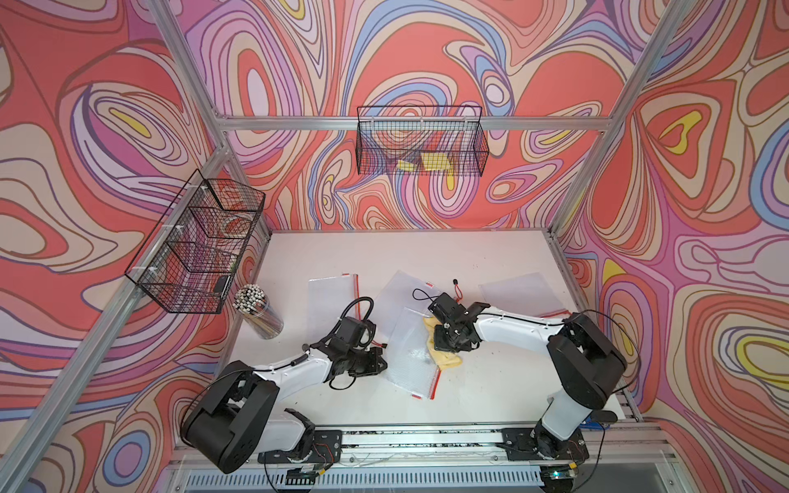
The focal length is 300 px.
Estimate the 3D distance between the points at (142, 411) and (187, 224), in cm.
43.4
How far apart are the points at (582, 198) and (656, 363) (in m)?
0.587
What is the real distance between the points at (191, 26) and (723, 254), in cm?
131.3
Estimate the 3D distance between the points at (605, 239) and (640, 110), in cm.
37.3
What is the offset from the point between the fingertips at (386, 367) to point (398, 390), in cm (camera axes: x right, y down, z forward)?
3.4, 5.1, -2.9
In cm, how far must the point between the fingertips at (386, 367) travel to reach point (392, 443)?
18.7
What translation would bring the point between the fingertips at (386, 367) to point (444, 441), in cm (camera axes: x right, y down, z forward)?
15.1, 15.1, -9.9
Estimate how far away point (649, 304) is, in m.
0.798
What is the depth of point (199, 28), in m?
0.738
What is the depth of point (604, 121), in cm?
91.0
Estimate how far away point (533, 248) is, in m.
1.193
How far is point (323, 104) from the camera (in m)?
0.895
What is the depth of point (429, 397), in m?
0.823
